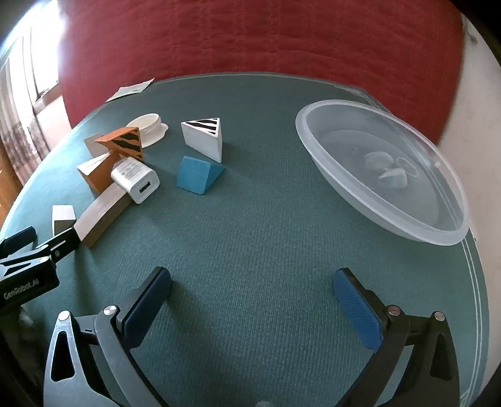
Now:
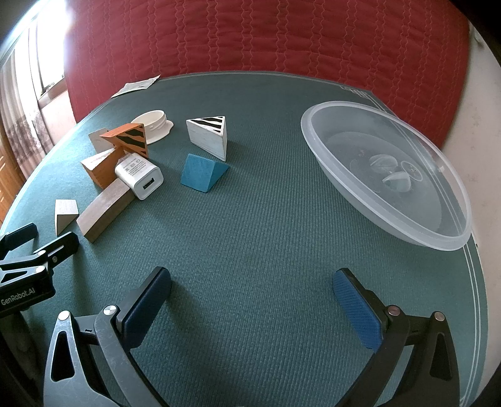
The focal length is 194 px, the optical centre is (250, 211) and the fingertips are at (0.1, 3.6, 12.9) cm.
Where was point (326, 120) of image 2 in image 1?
[321, 119]
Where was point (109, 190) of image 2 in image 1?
[105, 195]
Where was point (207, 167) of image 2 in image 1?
[202, 169]
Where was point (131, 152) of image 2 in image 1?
[126, 156]
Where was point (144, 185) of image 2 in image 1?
[140, 188]
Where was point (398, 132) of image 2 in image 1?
[392, 128]
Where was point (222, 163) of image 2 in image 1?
[217, 165]
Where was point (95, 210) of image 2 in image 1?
[91, 215]
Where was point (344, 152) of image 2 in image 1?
[338, 151]
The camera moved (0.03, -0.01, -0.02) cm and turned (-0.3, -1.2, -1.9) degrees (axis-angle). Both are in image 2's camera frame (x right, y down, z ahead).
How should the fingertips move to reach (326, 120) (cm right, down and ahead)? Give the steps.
Match in image 1: (321, 119)
Lens distortion: too large to triangulate
Estimated depth ≈ 19.1 cm
Right of the camera ≈ 8.7 cm
Down from the camera ≈ -10.4 cm
Offset = (right, down, depth) - fingertips = (8.7, -10.4, 19.1) - (0.1, 3.6, 12.9) = (8.6, -14.0, 6.2) cm
Between the fingers? no
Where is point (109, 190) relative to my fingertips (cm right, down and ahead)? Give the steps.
Match in image 1: (105, 195)
Lens distortion: too large to triangulate
Estimated depth ≈ 13.8 cm
Right of the camera ≈ -12.6 cm
Down from the camera ≈ -1.8 cm
Offset = (right, down, depth) - fingertips = (-12.6, -1.8, 13.8) - (0.1, 3.6, 12.9) = (-12.7, -5.4, 0.9) cm
Between the fingers? no
